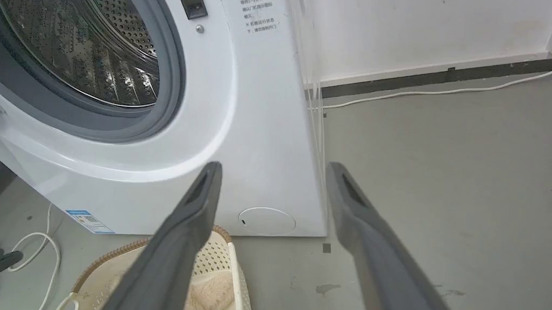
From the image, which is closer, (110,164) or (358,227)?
(358,227)

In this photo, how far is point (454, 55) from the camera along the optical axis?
30.23 inches

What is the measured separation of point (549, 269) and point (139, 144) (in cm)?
72.7

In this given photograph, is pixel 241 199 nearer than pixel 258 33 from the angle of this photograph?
No

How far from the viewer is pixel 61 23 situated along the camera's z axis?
0.48 meters

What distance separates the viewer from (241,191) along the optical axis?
0.45 meters

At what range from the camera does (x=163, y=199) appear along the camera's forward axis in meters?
0.50

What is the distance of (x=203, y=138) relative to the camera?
39.6 centimetres

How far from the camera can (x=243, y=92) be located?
309 mm

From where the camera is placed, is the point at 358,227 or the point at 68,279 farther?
the point at 68,279

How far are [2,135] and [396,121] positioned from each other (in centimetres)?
89.6

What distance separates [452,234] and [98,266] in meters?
0.67

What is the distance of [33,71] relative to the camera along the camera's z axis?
41.8cm

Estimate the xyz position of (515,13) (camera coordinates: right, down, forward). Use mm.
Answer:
(618, -367, 673)

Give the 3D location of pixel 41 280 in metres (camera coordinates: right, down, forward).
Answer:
(-0.612, 0.329, 0.641)

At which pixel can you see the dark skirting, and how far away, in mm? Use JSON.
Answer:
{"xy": [462, 73], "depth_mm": 794}

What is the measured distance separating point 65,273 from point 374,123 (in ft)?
3.06

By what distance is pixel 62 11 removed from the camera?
18.66 inches
